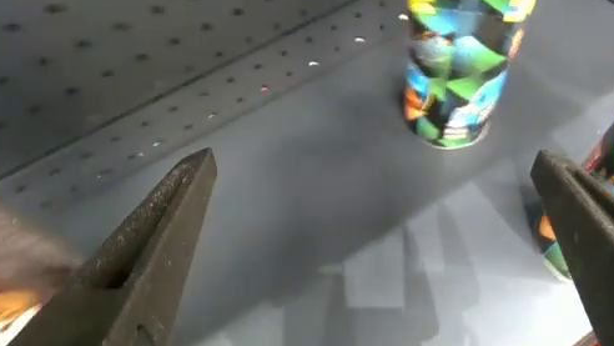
Please report the distance between the lens and point 296,171. A rough figure will do. Answer in a sentence.
The depth is 12 inches.

Give me the depth of point 21,29. A rough figure will do. Tell me briefly.
10 inches or so.

What distance is point 318,126 from the camera at? A rough figure will do. Tell me briefly.
About 13 inches.

Report the depth value at point 493,287. A rough figure will do. Answer in a sentence.
The camera is 10 inches from point 493,287.

Of point 357,235 and point 362,138, is the latter farther from the camera?
yes

What's the range from the camera to point 255,310? A rough figure will do. Answer in a sentence.
It's roughly 10 inches from the lens.

